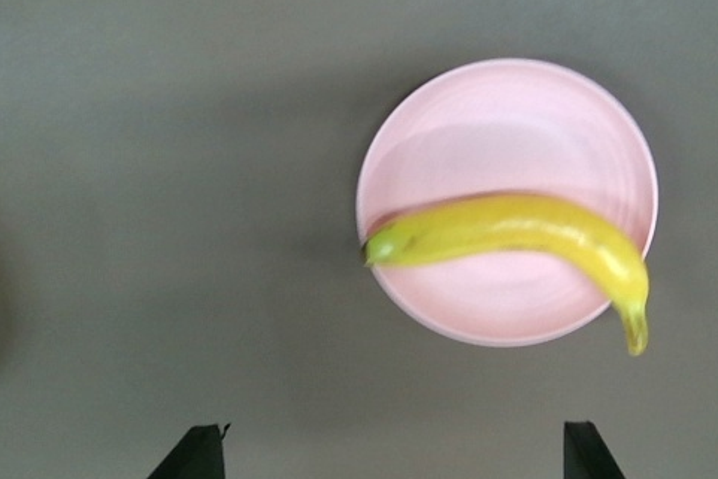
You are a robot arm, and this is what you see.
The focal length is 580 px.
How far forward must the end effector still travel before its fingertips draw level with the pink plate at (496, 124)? 23.4 cm
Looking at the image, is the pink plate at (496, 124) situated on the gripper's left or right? right
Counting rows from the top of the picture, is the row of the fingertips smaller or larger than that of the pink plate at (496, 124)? larger
